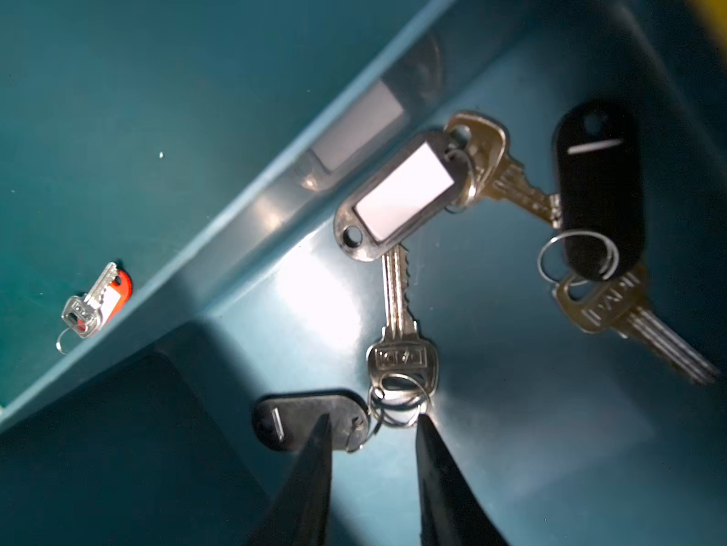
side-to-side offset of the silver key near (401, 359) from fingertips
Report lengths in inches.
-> 0.5 inches to the right
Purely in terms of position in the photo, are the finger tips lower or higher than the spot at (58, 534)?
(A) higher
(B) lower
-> A
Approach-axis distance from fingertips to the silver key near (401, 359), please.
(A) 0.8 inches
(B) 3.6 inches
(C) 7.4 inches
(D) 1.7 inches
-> A
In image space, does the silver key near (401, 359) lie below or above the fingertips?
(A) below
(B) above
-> B
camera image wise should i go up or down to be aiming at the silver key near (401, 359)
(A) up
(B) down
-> A
